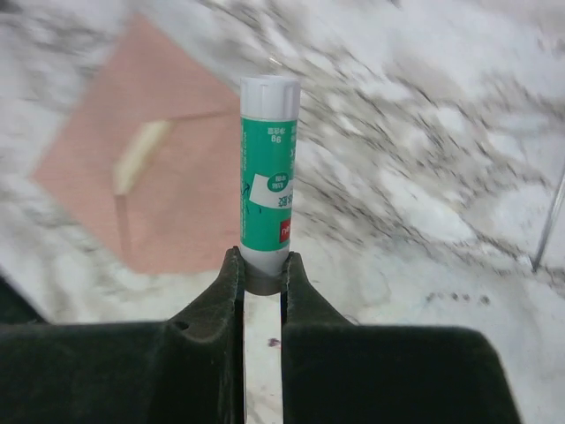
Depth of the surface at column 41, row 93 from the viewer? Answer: 28.1 cm
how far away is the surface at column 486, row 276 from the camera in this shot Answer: 23.5 cm
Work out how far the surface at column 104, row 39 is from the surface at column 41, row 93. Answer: 7.3 cm
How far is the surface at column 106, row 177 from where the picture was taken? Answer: 27.7 cm
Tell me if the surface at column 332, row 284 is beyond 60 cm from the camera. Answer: nope
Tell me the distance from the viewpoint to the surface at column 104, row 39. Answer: 26.4 cm
